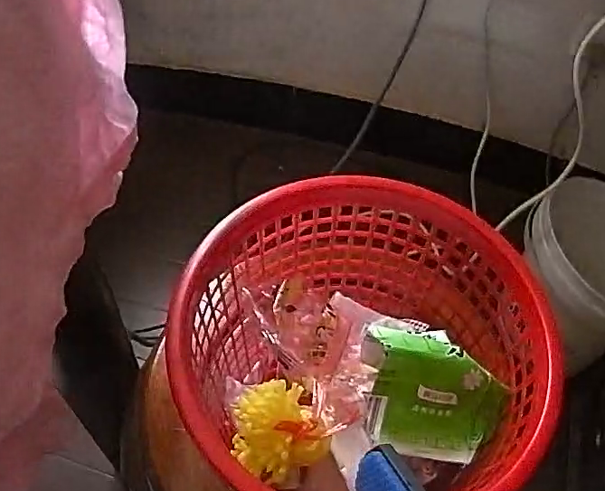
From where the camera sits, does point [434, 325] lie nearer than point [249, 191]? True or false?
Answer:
true
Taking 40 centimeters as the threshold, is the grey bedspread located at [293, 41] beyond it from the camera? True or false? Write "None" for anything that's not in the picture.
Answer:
None
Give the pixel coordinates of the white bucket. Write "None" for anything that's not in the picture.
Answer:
[596, 267]
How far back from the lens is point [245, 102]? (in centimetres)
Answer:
Point [245, 102] sits about 119.1 centimeters away.
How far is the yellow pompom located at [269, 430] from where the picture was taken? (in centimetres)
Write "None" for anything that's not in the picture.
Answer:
That's 25.3 centimeters.
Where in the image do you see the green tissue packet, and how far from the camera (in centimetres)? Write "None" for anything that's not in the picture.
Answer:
[429, 397], 28.8 centimeters
